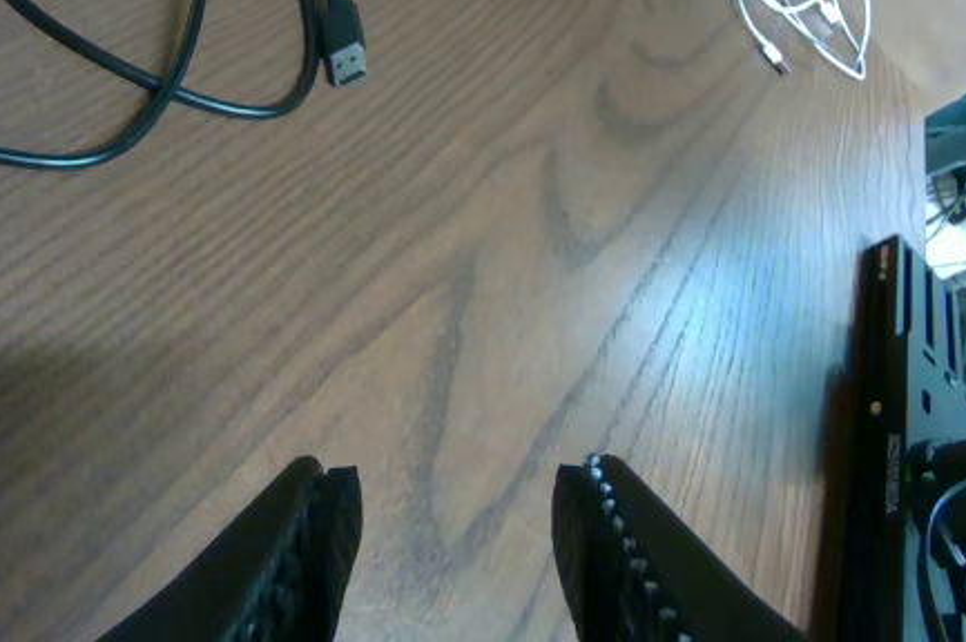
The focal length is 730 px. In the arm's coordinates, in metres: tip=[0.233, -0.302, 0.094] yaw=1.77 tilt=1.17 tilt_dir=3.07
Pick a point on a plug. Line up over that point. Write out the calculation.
Plug: at (344, 39)
Going straight down, the gripper lands at: (209, 610)
Error right in the image ≈ 0.004 m
Error up in the image ≈ 0.191 m
Image right, in the arm's axes = (cos(yaw), sin(yaw)) = (cos(1.77), sin(1.77)) = (-0.198, 0.980)
Image up, in the arm's axes = (-sin(yaw), cos(yaw)) = (-0.980, -0.198)
Move = error right × image right + error up × image up = 0.004 × (-0.198, 0.980) + 0.191 × (-0.980, -0.198) = (-0.188, -0.034) m
Goal = tip + move = (0.233, -0.302) + (-0.188, -0.034) = (0.045, -0.336) m
Distance to move = √((-0.188)² + (-0.034)²) = 0.191 m
Lined up to begin with (within 0.02 m)? 0.191 ≥ 0.02, so no
